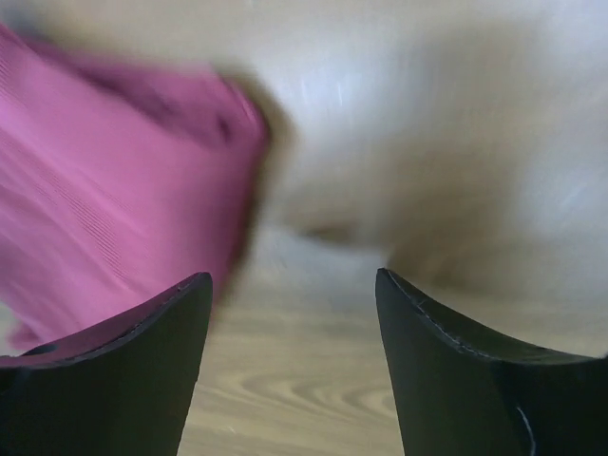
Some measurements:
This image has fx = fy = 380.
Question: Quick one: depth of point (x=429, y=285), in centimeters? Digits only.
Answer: 14.7

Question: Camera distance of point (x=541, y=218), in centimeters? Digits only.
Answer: 12.1

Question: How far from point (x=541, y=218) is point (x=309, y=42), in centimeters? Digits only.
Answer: 9.8

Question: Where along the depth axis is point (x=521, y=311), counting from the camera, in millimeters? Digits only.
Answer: 136

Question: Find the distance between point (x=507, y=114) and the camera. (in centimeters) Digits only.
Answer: 11.4

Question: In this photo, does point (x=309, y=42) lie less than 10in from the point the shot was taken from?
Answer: yes

